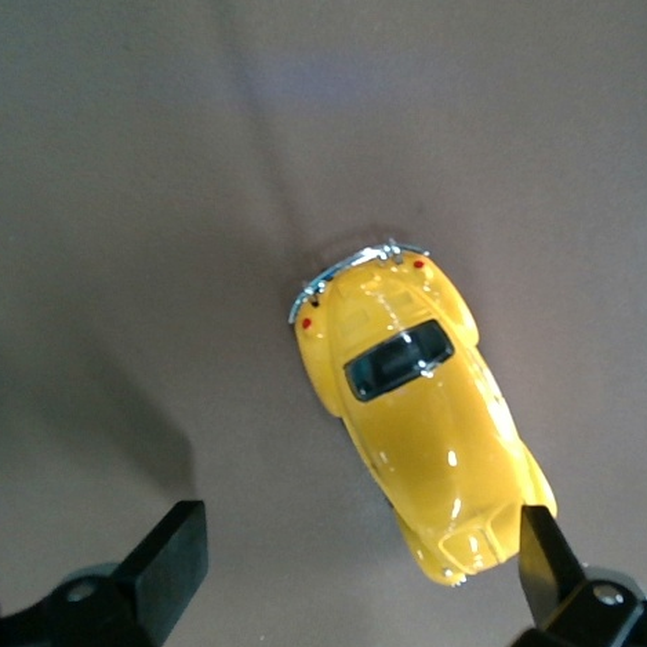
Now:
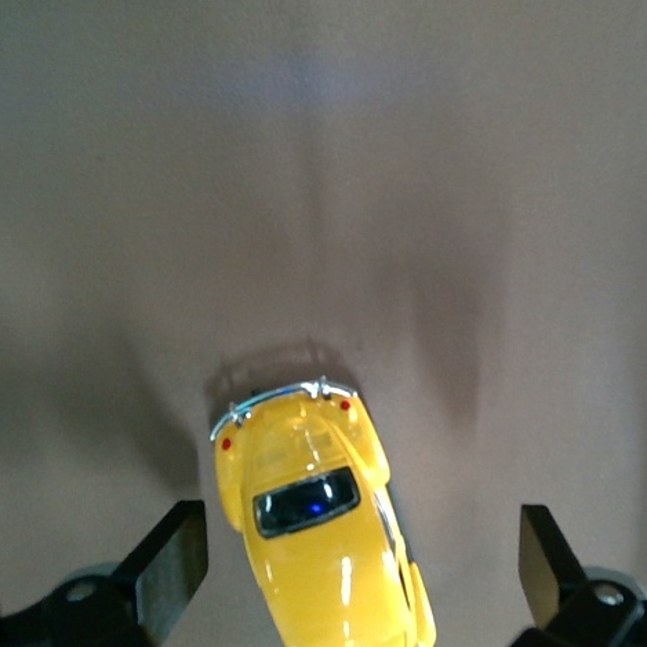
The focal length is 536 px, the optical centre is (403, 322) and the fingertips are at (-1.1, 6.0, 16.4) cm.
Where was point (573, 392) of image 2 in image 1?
out of view
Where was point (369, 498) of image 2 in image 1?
[462, 349]
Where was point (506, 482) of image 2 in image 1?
[600, 338]
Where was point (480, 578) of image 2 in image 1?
[591, 450]
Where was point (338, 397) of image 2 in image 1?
[410, 258]
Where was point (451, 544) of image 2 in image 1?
[554, 415]
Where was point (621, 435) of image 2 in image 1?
out of view
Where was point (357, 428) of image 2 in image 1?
[436, 285]
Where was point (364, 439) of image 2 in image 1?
[446, 296]
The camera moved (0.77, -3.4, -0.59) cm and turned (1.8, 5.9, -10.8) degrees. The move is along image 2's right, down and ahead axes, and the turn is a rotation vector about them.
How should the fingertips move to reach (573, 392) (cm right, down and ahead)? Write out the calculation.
Same point in image 1: out of view, so can't triangulate
Estimated depth ~ 17.9 cm
Right of the camera = (x - centre x) * depth / focal length = (573 - 403) * 17.9 / 536 = 5.7 cm
Down from the camera = (y - centre y) * depth / focal length = (392 - 322) * 17.9 / 536 = 2.3 cm
From the fingertips = (right, down, depth) - fingertips = (5.7, 2.3, 17.9) - (-1.1, 6.0, 16.4) = (6.8, -3.7, 1.5) cm
Between the fingers? no
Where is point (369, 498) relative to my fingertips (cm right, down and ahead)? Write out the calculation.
Same point in image 1: (462, 349)
Lens distortion: small
With the camera's turn undone = (462, 349) rotated by (-1.8, -5.9, 10.8) degrees = (399, 371)
Parallax in y = 371 - 498 = -127 px
Pixels from centre = 371 - 322 = 49 px
Depth = (focal length * move down - pixels from centre * move ahead) / parallax = (536 * (-3.4) - 49 * (-0.59)) / (-127) = (-1822.4 - (-28.91)) / (-127) = -1793.49 / (-127) = 14.1 cm
Right of the camera = (x - centre x) * depth / focal length = (369 - 403) * 14.1 / 536 = -0.9 cm
Down from the camera = (y - centre y) * depth / focal length = (498 - 322) * 14.1 / 536 = 4.6 cm
From the fingertips = (right, down, depth) - fingertips = (-0.9, 4.6, 14.1) - (-1.1, 6.0, 16.4) = (0.2, -1.4, -2.3) cm
Between the fingers? maybe
